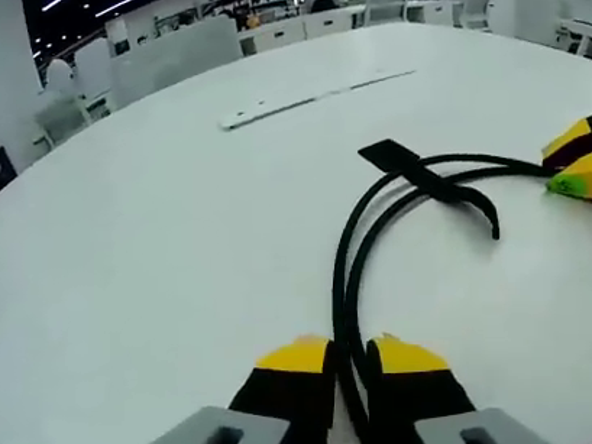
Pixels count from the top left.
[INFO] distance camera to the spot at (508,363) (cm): 9.7
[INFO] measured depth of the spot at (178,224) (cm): 23.8
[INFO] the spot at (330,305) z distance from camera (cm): 15.0
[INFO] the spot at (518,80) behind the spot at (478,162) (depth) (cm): 10.7
